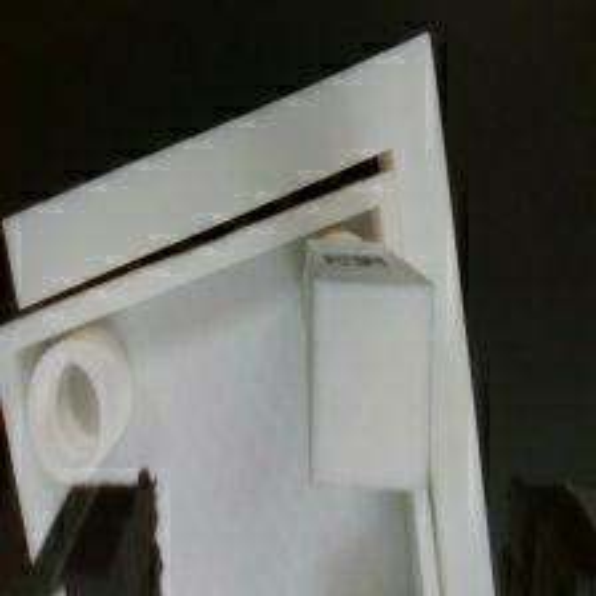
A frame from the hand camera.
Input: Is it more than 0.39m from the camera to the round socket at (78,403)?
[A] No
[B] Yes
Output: A
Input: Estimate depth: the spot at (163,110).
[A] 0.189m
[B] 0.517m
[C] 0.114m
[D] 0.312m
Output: A
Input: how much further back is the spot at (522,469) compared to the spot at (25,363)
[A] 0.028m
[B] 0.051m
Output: A
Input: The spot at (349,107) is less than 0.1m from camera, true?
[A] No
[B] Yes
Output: A
